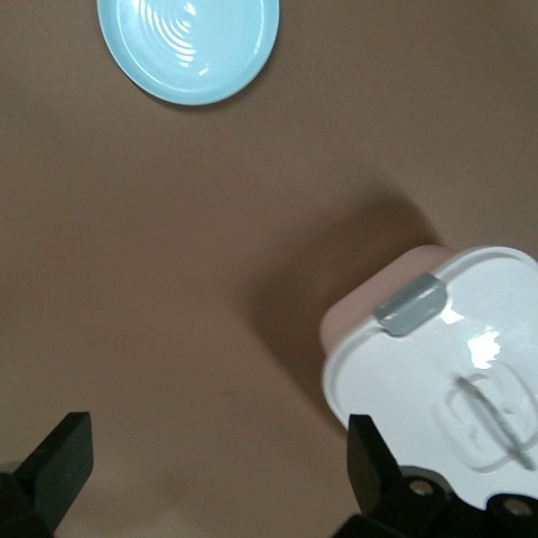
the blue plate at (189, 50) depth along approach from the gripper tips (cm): 32.7
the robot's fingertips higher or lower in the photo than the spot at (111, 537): higher
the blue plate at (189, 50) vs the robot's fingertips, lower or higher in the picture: higher
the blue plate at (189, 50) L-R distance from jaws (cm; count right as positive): -5.2
